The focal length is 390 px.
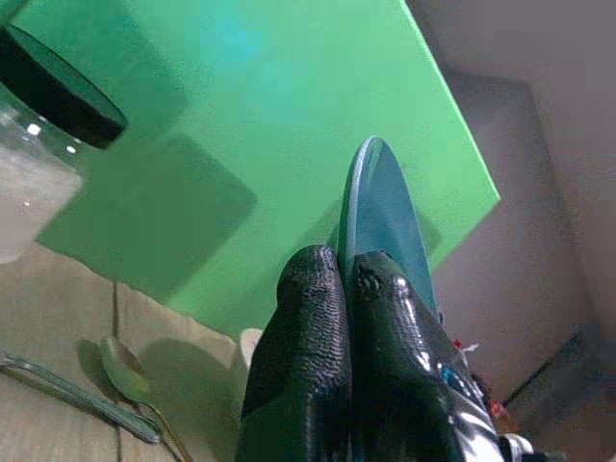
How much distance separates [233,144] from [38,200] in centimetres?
20.0

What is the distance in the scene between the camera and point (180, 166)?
0.426 m

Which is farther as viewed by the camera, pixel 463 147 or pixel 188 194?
pixel 463 147

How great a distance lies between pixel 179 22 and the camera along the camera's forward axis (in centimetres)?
36.8

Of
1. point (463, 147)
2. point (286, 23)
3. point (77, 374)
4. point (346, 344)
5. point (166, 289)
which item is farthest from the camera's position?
point (463, 147)

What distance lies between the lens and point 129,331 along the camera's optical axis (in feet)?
1.296

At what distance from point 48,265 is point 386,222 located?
0.346 m

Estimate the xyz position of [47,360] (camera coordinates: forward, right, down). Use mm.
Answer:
(288, -193, 95)

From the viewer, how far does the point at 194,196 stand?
448 mm

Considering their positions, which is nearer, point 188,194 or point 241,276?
point 188,194

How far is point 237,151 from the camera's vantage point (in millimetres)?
447

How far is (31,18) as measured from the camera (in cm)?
32.4

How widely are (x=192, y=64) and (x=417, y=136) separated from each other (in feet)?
1.027

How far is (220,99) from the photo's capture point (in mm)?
415

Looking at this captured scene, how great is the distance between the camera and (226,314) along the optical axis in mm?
544

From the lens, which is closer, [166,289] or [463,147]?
[166,289]

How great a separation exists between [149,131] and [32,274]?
0.561 ft

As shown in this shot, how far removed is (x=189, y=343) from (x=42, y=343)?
18.7cm

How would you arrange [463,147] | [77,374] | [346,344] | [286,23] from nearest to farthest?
1. [346,344]
2. [77,374]
3. [286,23]
4. [463,147]

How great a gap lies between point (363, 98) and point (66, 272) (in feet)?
1.255

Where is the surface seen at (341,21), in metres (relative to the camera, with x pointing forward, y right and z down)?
(0.431, 0.035, -0.231)

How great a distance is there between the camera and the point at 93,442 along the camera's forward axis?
26.6 cm

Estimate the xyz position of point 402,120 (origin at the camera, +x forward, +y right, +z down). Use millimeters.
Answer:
(526, 125, -148)
